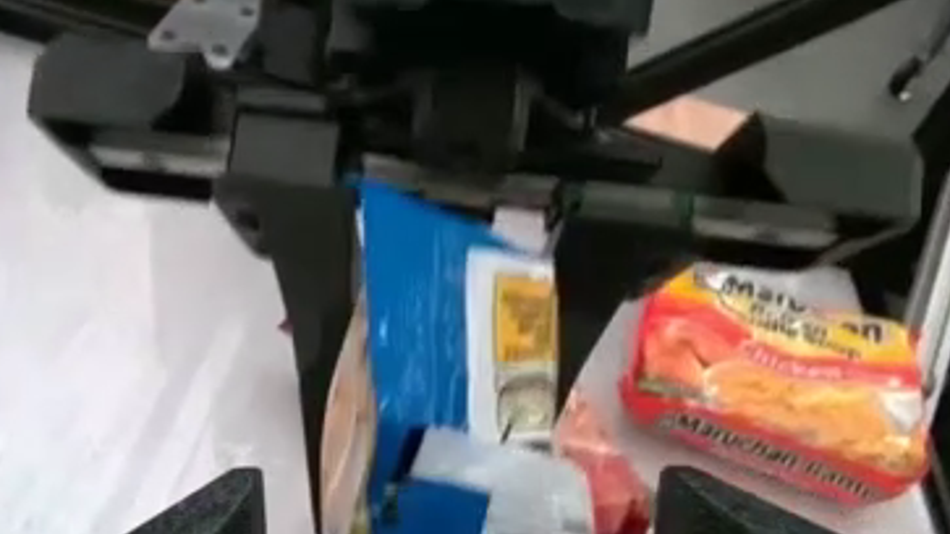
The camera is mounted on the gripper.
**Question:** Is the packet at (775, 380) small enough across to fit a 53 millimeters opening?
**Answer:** no

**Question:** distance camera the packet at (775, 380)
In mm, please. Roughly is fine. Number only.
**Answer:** 378

